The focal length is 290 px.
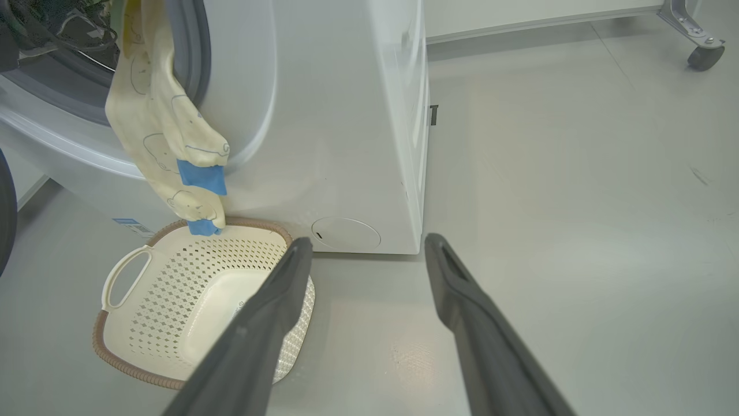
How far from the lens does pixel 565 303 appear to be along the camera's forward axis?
0.412 meters

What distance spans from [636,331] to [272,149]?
1.709 feet

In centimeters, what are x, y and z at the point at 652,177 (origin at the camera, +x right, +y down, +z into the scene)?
(50.6, -9.4, 49.4)

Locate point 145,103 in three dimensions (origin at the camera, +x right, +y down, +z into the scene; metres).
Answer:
(-0.256, -0.145, 0.319)

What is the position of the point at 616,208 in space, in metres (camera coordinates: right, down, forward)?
(0.421, -0.036, 0.477)

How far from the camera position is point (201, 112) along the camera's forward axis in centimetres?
31.7

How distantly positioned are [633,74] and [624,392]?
730 mm

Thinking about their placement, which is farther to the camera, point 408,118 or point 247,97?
point 408,118

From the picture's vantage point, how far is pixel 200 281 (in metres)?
0.549

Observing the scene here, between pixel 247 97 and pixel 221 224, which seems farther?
pixel 221 224

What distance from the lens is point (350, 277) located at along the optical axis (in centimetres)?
52.0

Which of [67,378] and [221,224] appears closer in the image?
[221,224]

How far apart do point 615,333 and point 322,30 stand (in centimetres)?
49.4

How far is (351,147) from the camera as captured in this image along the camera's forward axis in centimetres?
30.0

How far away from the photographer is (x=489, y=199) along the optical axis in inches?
21.60

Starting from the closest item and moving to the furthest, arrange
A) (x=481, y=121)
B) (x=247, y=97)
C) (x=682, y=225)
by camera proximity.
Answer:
(x=247, y=97) → (x=682, y=225) → (x=481, y=121)

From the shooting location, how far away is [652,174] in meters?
0.497

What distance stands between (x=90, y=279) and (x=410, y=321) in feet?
2.552

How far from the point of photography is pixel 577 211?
1.616 ft

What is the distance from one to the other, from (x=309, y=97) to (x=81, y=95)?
321 mm

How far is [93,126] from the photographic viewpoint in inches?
14.46

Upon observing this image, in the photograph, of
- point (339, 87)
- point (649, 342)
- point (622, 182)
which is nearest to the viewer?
point (339, 87)

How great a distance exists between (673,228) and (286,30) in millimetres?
606
